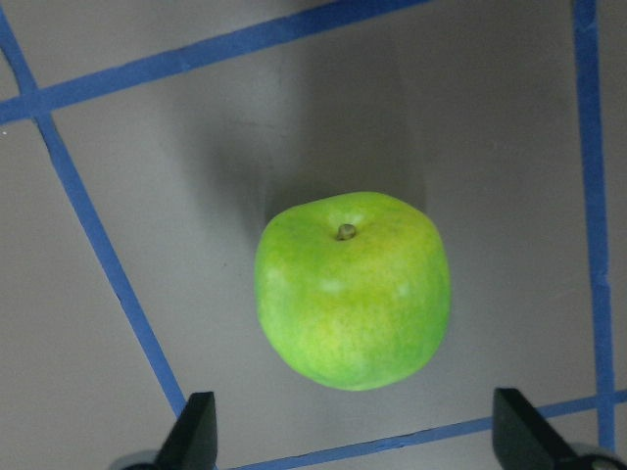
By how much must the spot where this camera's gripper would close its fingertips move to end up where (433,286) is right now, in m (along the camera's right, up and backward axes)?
(0.032, 0.039, -0.013)

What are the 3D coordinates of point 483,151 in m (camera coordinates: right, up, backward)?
(0.076, 0.039, -0.207)

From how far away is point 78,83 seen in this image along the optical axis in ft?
0.638

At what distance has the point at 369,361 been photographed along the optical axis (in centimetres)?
17.1

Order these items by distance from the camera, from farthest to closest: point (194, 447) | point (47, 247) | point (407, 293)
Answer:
point (47, 247) → point (407, 293) → point (194, 447)

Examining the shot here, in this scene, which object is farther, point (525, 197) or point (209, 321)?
point (209, 321)

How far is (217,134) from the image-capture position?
204 millimetres

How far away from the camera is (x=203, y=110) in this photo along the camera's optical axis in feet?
0.655

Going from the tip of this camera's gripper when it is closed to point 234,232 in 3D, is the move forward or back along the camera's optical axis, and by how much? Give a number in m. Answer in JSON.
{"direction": "forward", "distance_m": 0.062}

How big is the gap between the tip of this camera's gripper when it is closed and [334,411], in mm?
114

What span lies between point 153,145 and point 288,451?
0.639 feet

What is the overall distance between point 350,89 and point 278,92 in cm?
3.1

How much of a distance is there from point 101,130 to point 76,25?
1.69 inches

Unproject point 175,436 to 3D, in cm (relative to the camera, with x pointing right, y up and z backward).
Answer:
(-3.7, -5.2, -11.8)

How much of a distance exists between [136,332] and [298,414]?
103mm

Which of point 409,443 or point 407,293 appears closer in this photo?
point 407,293

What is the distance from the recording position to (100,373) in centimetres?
25.3

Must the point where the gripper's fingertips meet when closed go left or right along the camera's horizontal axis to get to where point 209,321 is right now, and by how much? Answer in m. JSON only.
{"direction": "left", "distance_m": 0.069}

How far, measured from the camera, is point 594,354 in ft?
0.817

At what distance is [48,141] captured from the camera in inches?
8.01

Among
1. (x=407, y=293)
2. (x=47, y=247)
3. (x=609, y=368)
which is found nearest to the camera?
(x=407, y=293)

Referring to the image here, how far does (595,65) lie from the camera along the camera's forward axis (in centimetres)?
19.3

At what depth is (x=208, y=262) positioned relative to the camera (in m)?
0.228

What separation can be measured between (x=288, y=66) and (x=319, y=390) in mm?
173

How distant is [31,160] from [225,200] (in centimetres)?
8.9

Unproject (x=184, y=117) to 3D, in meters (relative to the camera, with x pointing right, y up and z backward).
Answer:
(-0.058, 0.053, -0.201)

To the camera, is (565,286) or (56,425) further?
(56,425)
